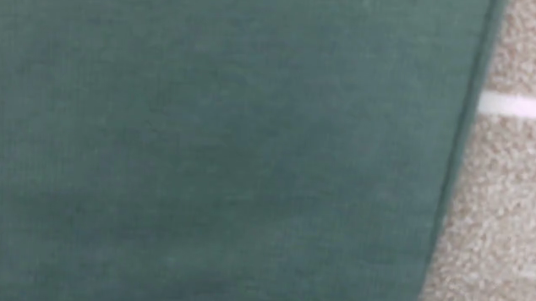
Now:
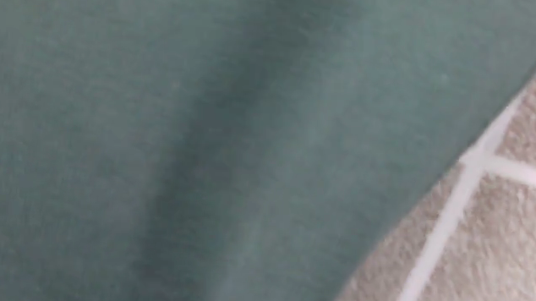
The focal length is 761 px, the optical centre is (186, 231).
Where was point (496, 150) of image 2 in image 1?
moved
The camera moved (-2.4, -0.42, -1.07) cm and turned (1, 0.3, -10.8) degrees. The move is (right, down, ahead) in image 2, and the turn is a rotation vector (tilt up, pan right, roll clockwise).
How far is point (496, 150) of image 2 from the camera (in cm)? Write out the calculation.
Same point in image 1: it moved, so can't triangulate
Depth by eye ≈ 11.4 cm
